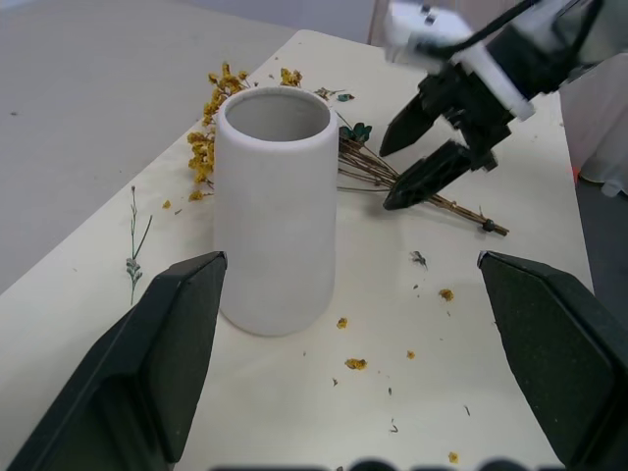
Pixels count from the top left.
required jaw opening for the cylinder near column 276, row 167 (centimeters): 6.1
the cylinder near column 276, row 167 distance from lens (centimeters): 16.5
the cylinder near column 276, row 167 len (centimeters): 14.3
